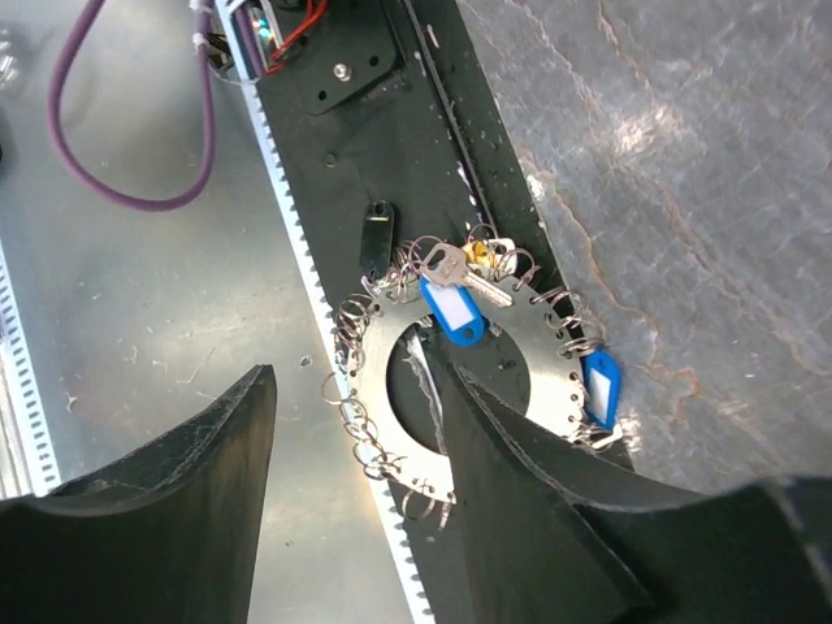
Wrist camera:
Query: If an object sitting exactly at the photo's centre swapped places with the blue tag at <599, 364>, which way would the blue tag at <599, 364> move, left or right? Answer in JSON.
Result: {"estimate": "left"}
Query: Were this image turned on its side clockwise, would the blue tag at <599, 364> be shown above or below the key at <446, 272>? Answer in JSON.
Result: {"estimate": "below"}
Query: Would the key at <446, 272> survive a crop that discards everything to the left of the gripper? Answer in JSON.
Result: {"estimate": "yes"}
